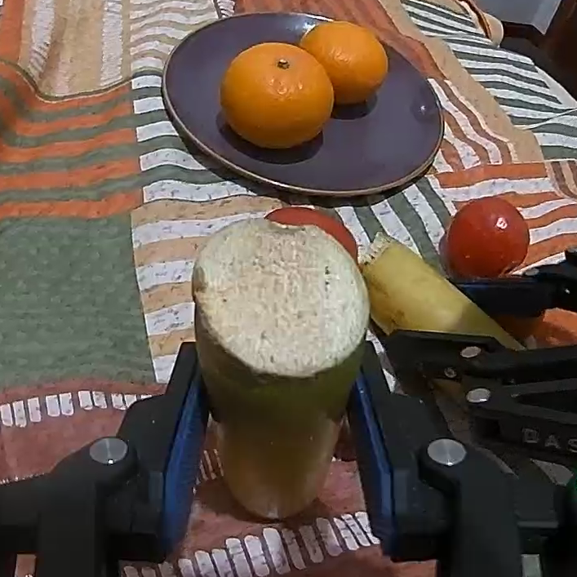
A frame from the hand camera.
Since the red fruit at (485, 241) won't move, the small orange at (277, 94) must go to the right in the image to meet it.
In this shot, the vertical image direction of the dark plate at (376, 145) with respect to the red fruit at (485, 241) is up.
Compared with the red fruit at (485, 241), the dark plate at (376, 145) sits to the left in the photo.
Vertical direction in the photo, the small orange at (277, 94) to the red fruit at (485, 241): down.
